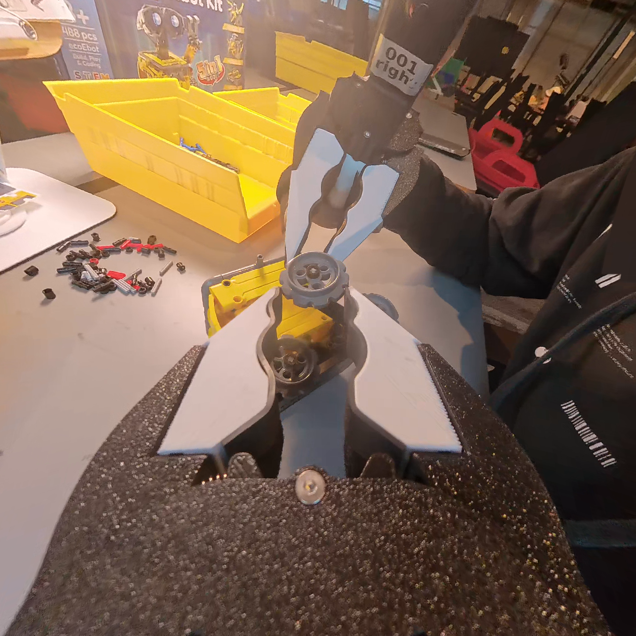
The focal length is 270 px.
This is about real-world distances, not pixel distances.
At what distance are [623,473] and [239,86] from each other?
0.815 meters

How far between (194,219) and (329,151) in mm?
271

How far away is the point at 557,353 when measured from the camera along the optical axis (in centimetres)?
23.7

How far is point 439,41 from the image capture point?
157 millimetres

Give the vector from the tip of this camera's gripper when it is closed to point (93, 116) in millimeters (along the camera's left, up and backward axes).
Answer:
(277, 234, -176)

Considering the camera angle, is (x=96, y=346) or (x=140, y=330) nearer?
(x=96, y=346)

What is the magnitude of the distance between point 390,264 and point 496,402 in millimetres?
251

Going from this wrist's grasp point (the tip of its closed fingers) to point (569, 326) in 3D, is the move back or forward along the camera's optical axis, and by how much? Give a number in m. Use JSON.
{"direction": "forward", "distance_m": 0.093}

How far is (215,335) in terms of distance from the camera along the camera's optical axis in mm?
99

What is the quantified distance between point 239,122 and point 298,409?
0.490 meters

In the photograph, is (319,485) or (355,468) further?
(355,468)

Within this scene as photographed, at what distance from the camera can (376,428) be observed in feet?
0.222

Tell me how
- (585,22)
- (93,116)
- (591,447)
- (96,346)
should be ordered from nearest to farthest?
1. (591,447)
2. (96,346)
3. (93,116)
4. (585,22)

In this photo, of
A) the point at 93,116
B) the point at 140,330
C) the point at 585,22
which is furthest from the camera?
the point at 585,22

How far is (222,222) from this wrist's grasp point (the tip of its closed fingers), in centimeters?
27.1

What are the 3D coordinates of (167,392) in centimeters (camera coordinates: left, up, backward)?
(4.3, -2.1, -7.6)

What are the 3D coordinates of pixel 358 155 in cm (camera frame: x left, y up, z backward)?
(-3.1, 12.4, -20.3)

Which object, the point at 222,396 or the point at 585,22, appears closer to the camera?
the point at 222,396

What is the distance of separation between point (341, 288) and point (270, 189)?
1.416ft

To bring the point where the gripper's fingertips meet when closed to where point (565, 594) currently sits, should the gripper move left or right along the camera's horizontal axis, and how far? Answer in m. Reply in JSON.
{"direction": "right", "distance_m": 0.039}

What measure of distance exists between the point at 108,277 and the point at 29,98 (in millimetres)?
387

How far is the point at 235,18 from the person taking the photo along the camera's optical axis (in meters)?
0.499

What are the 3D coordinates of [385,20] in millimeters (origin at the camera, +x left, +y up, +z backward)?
(-40, 179, -160)

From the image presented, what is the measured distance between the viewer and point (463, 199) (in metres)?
0.358

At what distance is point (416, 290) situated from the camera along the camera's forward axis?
0.412 metres

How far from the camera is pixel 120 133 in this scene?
32.9cm

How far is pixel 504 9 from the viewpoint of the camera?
156.48 inches
